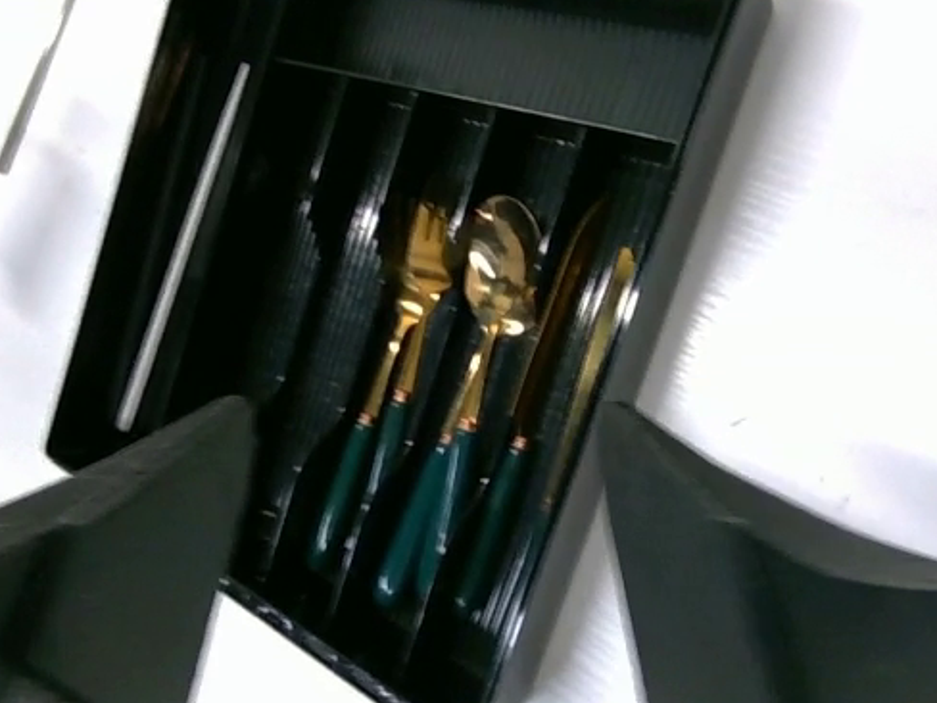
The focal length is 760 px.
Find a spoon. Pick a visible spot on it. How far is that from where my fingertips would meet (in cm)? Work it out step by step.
Where the fingertips would meet: at (421, 416), depth ≈ 14.9 cm
Spoon: at (504, 237), depth ≈ 30.7 cm
Ahead = object depth - fingertip depth = 30.7 - 14.9 = 15.8 cm
Right of the fingertips ≈ 2.7 cm
Down from the fingertips ≈ -5.2 cm
Straight-line distance = √(ahead² + right² + down²) = √(15.8² + 2.7² + (-5.2)²) = 16.9 cm
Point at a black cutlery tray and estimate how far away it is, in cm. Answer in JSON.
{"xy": [454, 54], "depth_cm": 37.1}
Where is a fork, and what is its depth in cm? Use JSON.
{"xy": [419, 267], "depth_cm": 34.6}
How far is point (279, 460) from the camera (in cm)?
39.9
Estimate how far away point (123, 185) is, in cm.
41.7
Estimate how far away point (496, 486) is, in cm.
32.9
